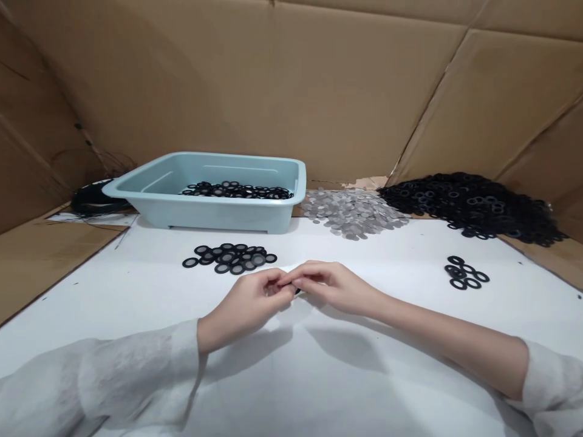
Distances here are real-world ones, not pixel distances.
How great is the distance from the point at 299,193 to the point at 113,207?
37.2 centimetres

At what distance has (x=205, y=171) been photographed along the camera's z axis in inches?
19.54

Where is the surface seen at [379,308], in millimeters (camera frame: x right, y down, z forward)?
(89, 121, 195)

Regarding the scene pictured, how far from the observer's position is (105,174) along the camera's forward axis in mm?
505

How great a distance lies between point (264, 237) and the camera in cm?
38.9

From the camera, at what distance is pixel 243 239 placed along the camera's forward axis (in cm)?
37.9

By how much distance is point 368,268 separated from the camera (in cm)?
33.0

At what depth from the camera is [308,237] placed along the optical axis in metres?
0.40

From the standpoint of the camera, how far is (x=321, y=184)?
57.1 centimetres

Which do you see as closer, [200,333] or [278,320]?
[200,333]

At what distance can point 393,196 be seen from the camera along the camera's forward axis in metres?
0.52

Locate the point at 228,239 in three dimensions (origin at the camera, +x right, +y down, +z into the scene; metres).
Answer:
(-0.117, 0.053, 0.374)

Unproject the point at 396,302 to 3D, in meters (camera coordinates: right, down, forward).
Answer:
(0.113, 0.120, 0.207)

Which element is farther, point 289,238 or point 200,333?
point 289,238

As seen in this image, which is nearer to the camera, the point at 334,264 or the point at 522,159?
the point at 334,264

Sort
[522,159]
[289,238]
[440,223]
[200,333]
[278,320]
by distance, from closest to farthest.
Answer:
1. [200,333]
2. [278,320]
3. [289,238]
4. [440,223]
5. [522,159]

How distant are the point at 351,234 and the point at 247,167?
0.34 m

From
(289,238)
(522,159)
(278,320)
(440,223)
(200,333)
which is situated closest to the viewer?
(200,333)

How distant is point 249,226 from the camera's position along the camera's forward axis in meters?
0.39

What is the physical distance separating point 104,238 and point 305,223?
1.228 ft

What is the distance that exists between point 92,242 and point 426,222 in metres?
0.69

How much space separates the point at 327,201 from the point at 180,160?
37.1 centimetres

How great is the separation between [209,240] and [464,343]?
38.5 cm
